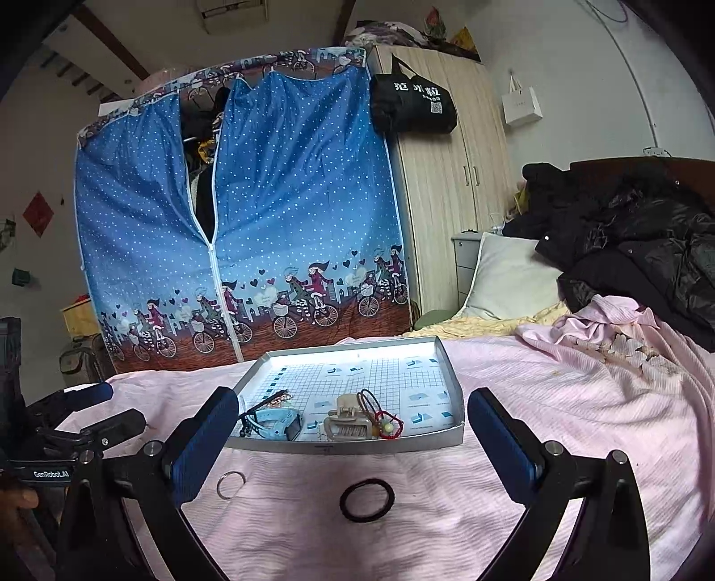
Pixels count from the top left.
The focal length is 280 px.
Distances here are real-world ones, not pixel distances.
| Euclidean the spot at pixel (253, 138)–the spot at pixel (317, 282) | 65.2 centimetres. |
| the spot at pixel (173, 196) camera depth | 86.9 centimetres. |
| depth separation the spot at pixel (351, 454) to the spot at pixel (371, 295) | 86.0 centimetres. |
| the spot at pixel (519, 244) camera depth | 74.4 centimetres. |
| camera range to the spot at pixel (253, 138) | 87.7 centimetres. |
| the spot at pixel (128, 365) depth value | 99.9 centimetres. |
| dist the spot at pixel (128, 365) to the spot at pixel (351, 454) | 131.7 centimetres. |
